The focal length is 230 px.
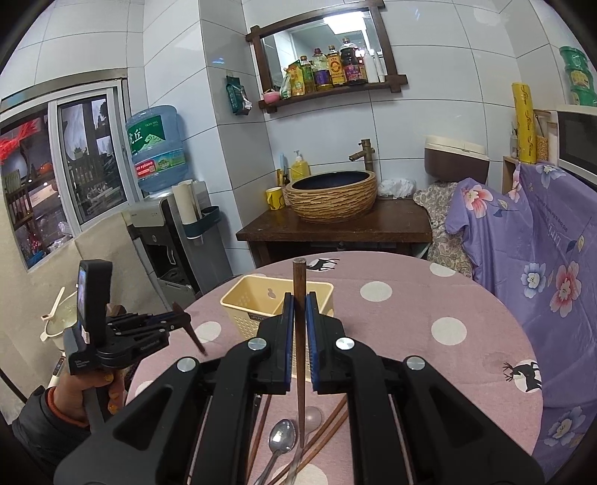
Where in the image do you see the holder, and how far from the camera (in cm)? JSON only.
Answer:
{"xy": [258, 302], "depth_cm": 35.2}

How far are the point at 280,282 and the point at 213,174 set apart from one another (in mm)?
826

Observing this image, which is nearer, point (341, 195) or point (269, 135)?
point (341, 195)

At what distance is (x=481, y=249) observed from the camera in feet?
1.767

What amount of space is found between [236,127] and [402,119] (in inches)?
31.05

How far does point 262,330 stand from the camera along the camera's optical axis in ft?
0.301

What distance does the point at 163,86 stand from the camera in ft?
2.744

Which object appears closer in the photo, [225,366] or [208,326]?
[225,366]

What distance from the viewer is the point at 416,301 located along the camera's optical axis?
41.4cm

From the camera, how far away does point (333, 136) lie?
1.080 m

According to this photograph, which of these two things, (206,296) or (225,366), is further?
(206,296)

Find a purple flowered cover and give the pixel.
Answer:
[540, 261]

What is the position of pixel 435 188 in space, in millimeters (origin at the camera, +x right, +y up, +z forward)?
(579, 223, 834)

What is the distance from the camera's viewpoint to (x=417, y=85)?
790 mm

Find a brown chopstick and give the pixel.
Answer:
(299,335)

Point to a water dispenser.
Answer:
(168, 231)

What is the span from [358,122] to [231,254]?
0.936 m

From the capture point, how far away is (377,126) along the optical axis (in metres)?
0.973

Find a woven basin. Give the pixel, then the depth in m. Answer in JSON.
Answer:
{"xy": [331, 197], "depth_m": 0.788}

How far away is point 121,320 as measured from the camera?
20.4 cm

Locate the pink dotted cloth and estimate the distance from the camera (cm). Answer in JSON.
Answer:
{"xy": [410, 309], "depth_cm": 40.1}

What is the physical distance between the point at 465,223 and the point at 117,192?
1502 mm

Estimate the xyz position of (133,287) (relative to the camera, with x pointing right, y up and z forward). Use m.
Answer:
(-0.857, -0.240, 0.945)
